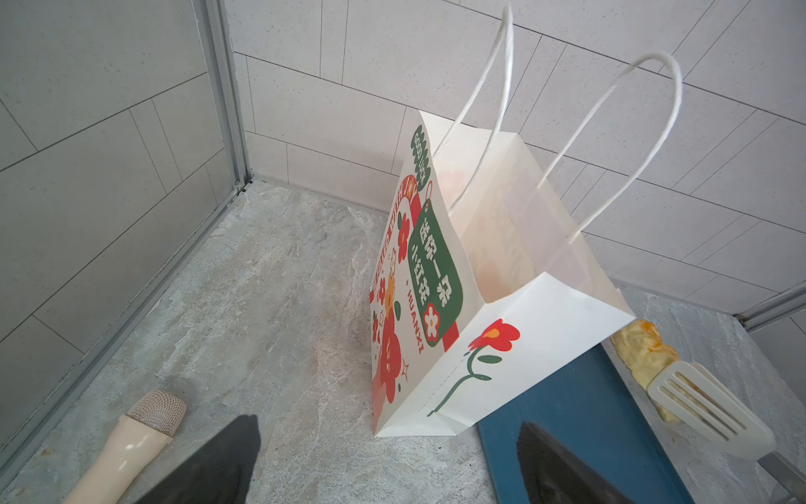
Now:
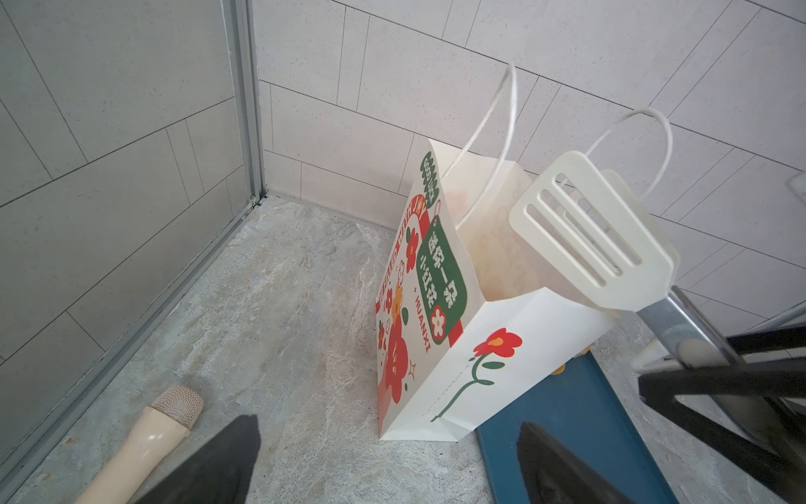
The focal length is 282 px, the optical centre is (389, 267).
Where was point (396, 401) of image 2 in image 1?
[390, 400]
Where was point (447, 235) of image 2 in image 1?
[440, 223]
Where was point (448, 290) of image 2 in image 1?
[442, 286]
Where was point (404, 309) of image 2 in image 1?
[397, 303]
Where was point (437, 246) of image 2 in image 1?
[429, 235]
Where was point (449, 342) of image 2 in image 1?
[444, 346]
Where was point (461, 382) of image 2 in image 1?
[456, 376]
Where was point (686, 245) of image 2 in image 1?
[698, 219]
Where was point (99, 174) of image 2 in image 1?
[52, 163]
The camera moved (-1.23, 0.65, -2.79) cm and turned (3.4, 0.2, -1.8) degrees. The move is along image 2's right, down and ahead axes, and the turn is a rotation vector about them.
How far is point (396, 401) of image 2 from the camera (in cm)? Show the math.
In image 1: (390, 400)
Lens distortion: small, but non-square pixels can throw off triangulation
Estimated depth ≈ 31.6 cm
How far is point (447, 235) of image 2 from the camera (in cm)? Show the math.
In image 1: (440, 223)
Lens distortion: small
Without the rotation = (440, 223) rotated by (-3.4, -0.2, 1.8) degrees = (440, 242)
Shift in x = 440 − 447 = -7 px, too small to triangulate
Estimated depth ≈ 23.1 cm
